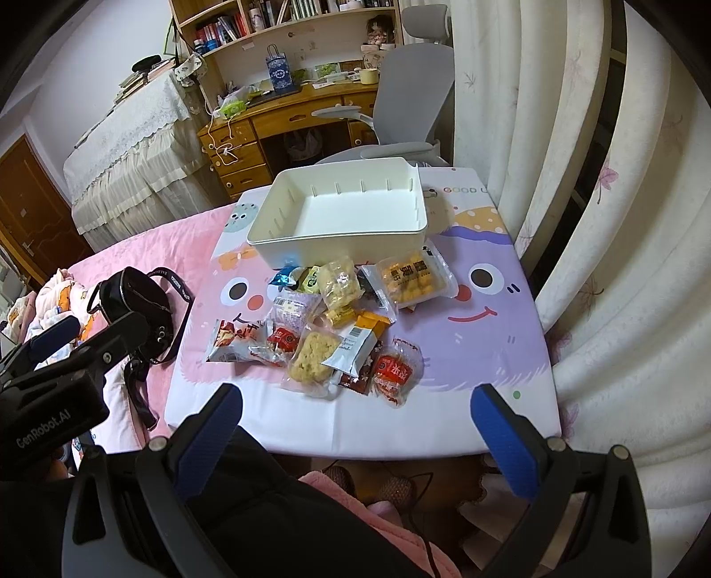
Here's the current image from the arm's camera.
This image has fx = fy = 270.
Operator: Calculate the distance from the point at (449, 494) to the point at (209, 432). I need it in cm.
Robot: About 99.5 cm.
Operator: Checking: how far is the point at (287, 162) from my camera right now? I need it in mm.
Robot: About 1624 mm.
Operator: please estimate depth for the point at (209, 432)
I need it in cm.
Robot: About 8.0 cm.
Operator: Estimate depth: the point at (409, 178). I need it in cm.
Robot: About 56.0 cm.
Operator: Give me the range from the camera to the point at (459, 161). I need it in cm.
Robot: About 71.4 cm.
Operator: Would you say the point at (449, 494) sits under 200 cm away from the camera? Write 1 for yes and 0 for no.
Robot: 1
